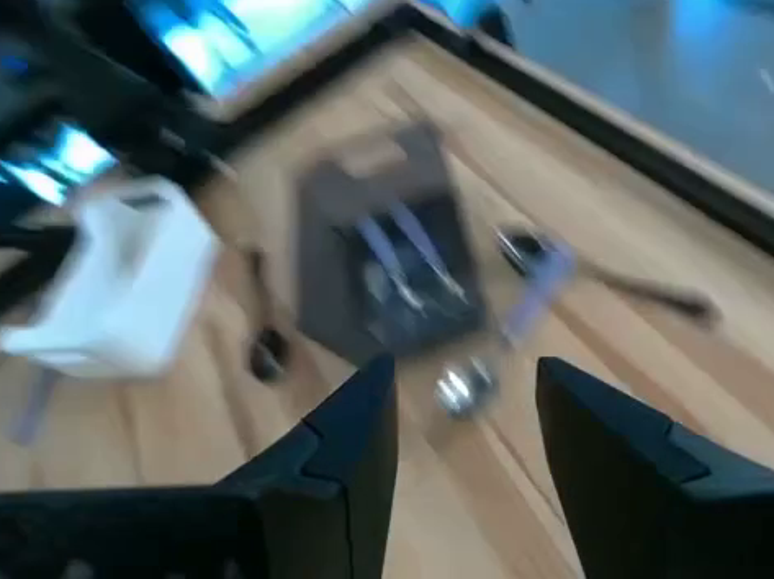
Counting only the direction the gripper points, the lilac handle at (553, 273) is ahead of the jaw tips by 30.6 cm.
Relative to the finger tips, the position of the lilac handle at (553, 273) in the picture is higher.
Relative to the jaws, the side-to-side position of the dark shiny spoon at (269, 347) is 16.0 cm to the left.
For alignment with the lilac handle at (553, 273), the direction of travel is right.
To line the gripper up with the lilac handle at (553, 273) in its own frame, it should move 8.7 cm to the right and 8.6 cm down.
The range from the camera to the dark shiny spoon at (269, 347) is 48.6 cm.
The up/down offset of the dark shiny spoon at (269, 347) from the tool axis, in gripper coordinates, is 17.0 cm down.
